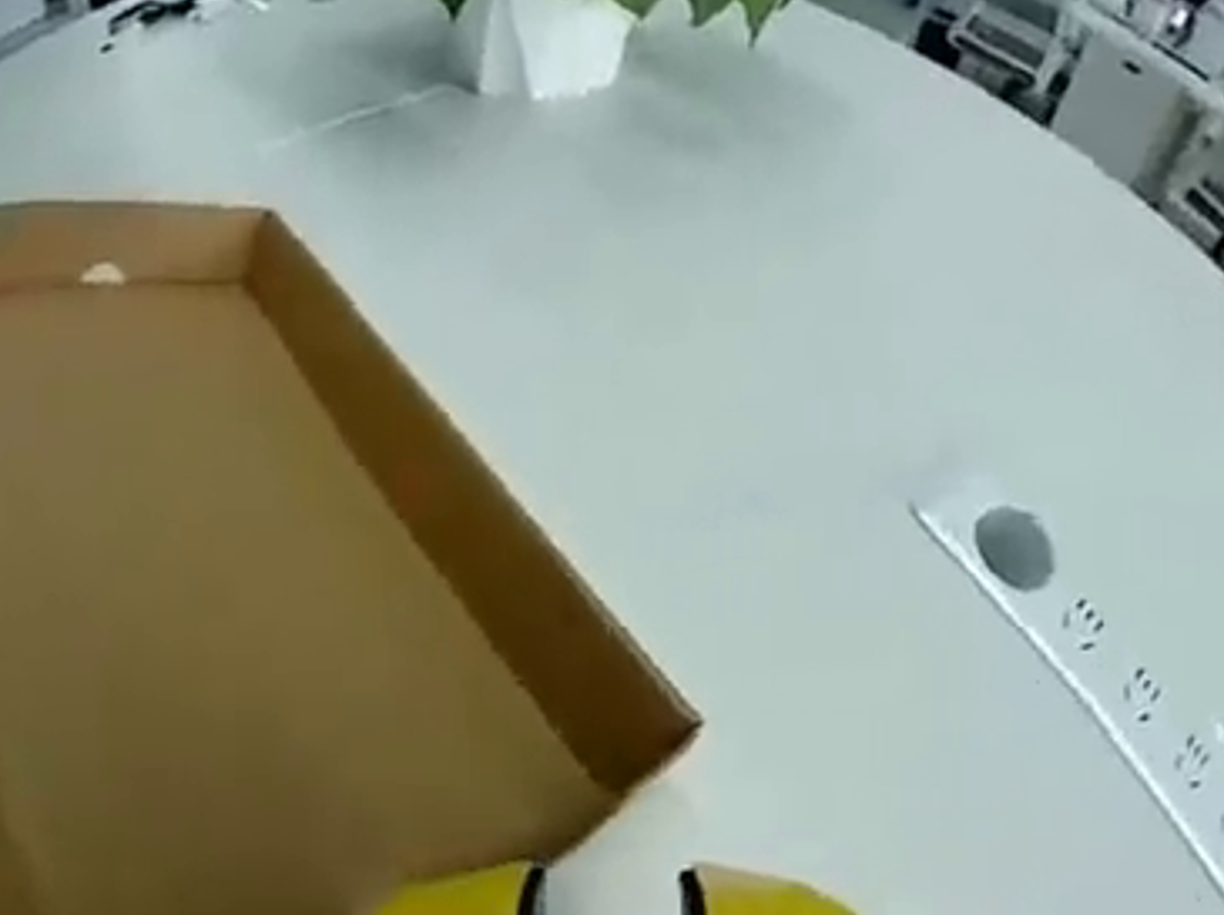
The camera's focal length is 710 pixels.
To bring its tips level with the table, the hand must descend 8 centimetres.
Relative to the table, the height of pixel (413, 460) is 3 centimetres.
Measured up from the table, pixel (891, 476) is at 0 centimetres.
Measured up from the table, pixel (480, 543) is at 3 centimetres.
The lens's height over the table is 21 centimetres.
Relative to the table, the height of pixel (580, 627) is 4 centimetres.
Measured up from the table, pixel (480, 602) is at 2 centimetres.
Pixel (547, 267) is 0 centimetres above the table.
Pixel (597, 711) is 3 centimetres above the table.
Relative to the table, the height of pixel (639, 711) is 4 centimetres.
